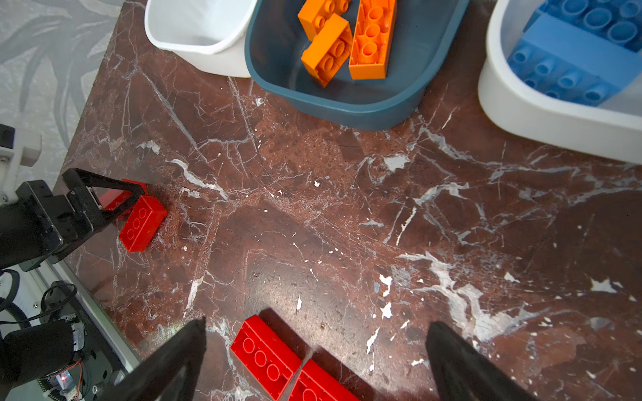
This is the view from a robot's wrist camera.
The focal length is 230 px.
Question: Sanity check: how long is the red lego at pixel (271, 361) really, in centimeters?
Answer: around 6.3 cm

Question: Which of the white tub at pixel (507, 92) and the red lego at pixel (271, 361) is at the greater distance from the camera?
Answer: the red lego

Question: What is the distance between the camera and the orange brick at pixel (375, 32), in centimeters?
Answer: around 20.8 cm

